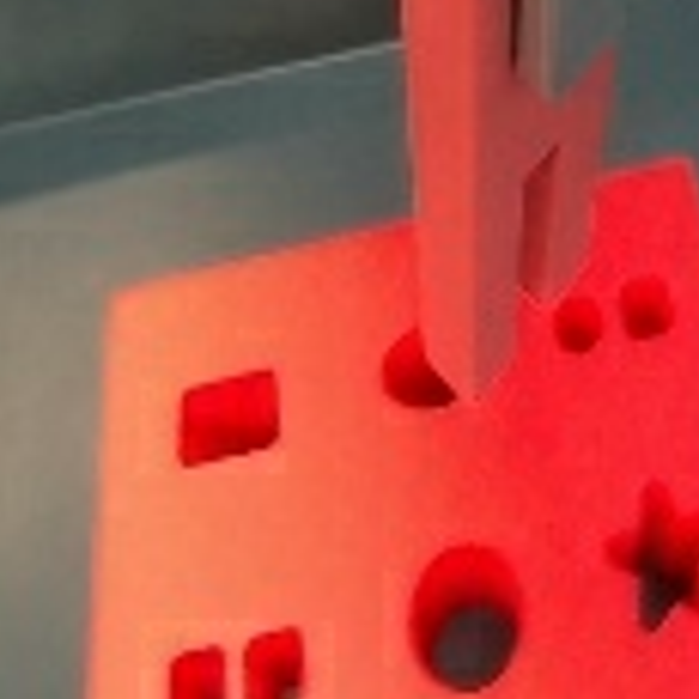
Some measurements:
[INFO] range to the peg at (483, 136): 147 mm
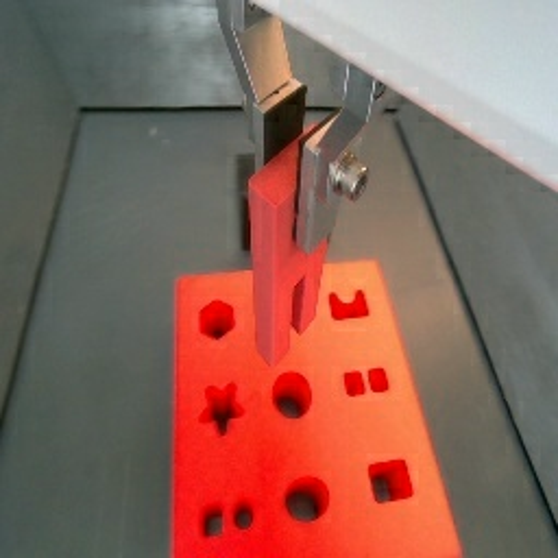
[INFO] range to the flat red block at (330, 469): 292 mm
